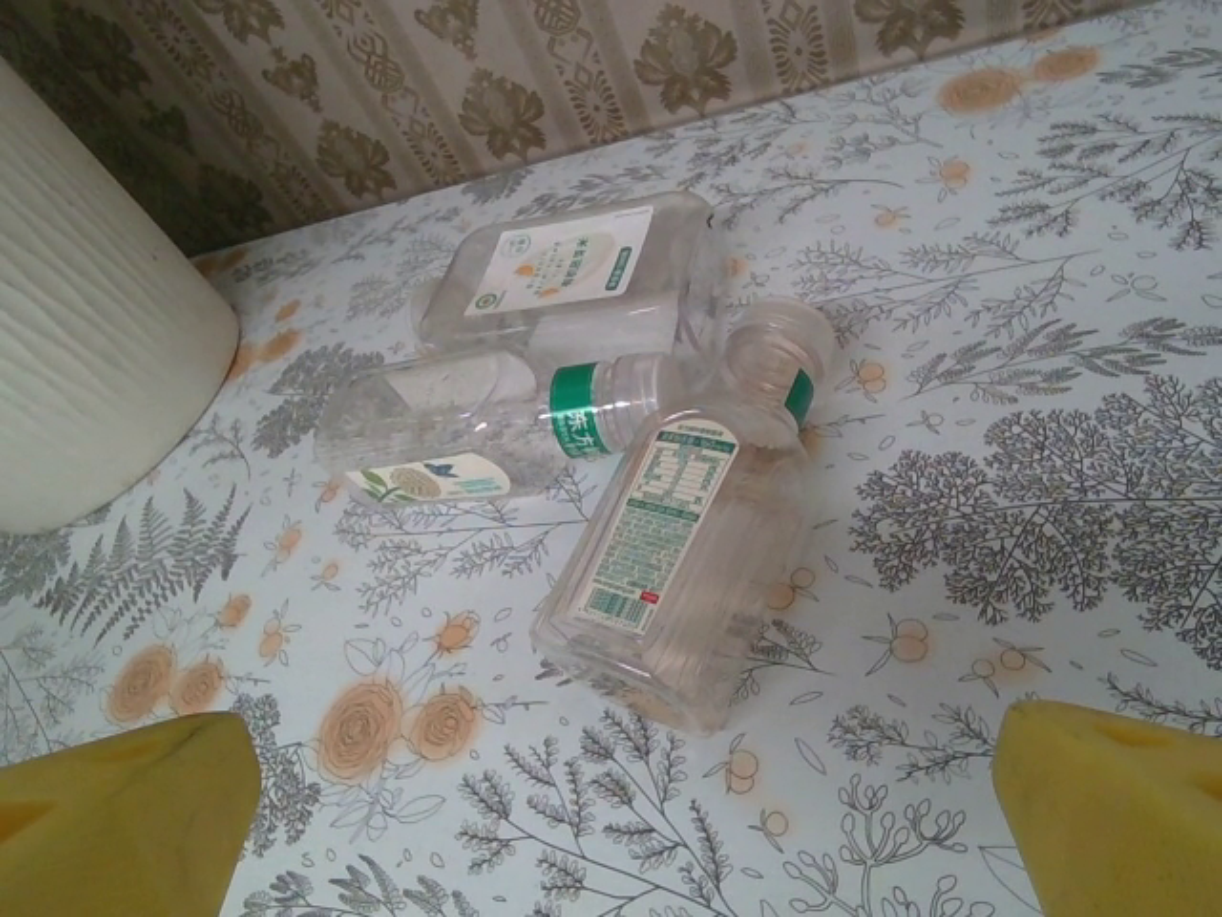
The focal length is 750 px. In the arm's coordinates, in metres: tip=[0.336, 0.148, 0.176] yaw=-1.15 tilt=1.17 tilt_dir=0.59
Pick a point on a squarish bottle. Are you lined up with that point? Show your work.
Squarish bottle: pixel (659, 554)
Where the gripper would land, going straight down: below the picture
Gap right in the picture ≈ -0.025 m
Gap up in the picture ≈ 0.092 m
Picture right, in the arm's axes = (cos(yaw), sin(yaw)) = (cos(-1.15), sin(-1.15)) = (0.408, -0.913)
Picture up, in the arm's axes = (-sin(yaw), cos(yaw)) = (0.913, 0.408)
Move = gap right × picture right + gap up × picture up = -0.025 × (0.408, -0.913) + 0.092 × (0.913, 0.408) = (0.074, 0.060) m
Goal = tip + move = (0.336, 0.148) + (0.074, 0.060) = (0.410, 0.208) m
Length of the move = √(0.074² + 0.060²) = 0.095 m
Lined up (within 0.02 m)? 0.095 ≥ 0.02, so no
